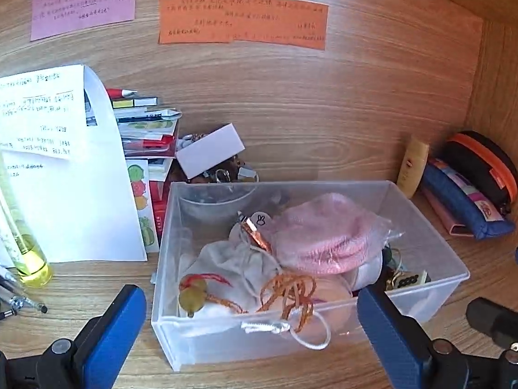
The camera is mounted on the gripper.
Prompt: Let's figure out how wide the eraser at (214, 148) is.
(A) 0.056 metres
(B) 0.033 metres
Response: B

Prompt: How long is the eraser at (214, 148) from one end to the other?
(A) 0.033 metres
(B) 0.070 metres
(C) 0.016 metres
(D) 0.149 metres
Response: B

